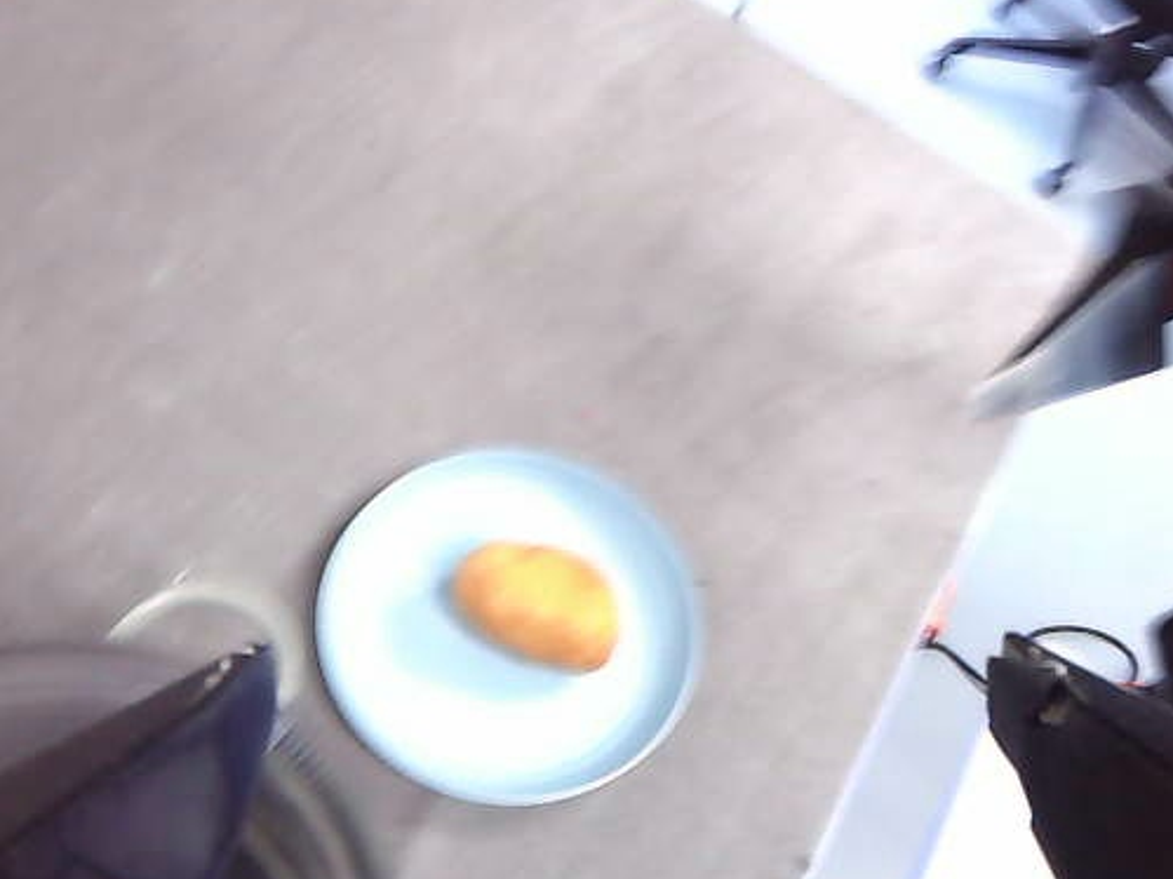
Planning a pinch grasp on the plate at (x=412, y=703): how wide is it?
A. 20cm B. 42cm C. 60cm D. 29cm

A.

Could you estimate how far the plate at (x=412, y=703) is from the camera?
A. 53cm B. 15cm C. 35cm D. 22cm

A.

